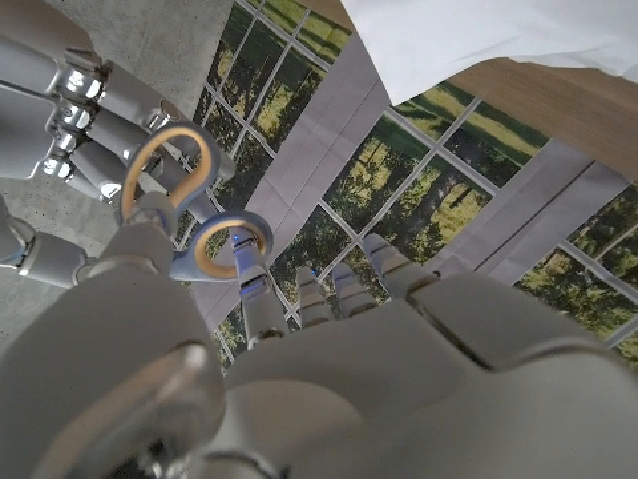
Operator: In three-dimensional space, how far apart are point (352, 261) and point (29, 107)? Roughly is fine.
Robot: Best guess: 20 in.
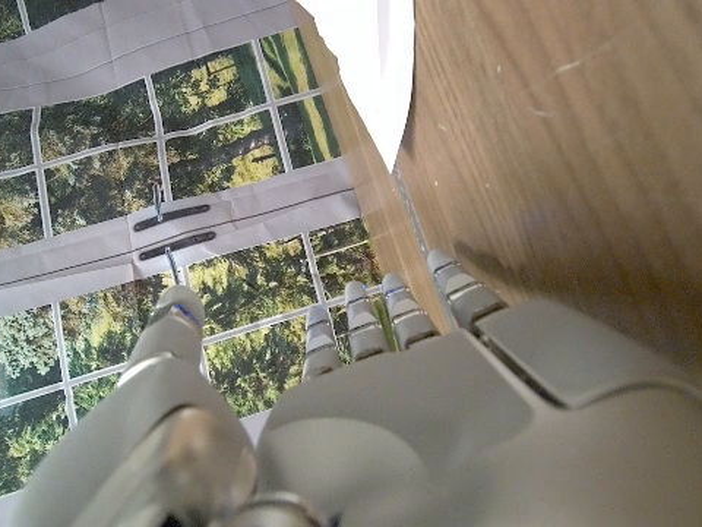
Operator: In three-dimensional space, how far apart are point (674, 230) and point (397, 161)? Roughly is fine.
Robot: Best guess: 8 in.
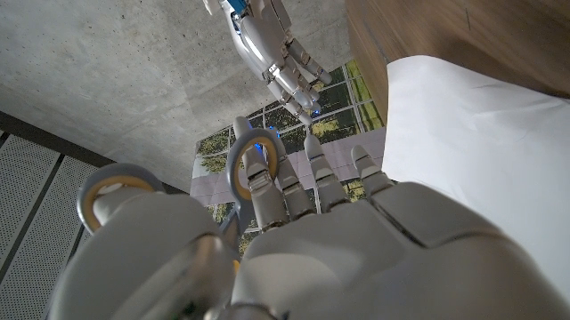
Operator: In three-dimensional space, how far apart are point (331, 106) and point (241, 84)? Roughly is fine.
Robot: Best guess: 17 in.
